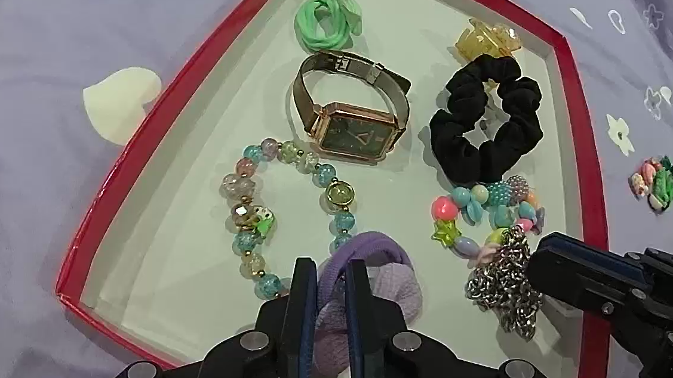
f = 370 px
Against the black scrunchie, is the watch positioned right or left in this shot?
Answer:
left
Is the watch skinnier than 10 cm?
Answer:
yes
